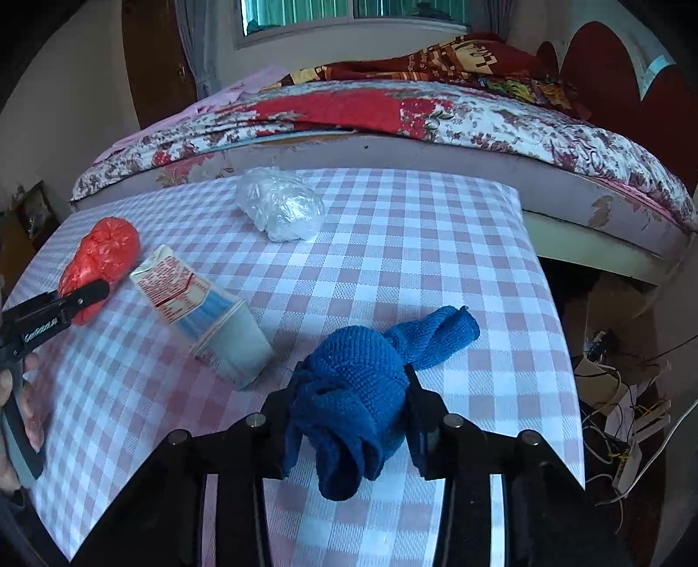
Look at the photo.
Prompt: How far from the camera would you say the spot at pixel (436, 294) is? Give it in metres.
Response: 0.171 metres or so.

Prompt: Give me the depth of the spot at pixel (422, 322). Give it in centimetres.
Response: Estimated at 12.7 centimetres.

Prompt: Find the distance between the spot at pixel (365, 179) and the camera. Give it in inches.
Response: Its depth is about 11.4 inches.

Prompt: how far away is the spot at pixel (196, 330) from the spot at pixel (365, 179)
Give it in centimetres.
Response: Somewhere around 25.4 centimetres.

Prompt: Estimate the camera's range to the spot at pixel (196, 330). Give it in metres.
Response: The spot at pixel (196, 330) sits about 0.107 metres away.

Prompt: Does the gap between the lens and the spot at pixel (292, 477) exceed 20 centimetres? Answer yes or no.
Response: No

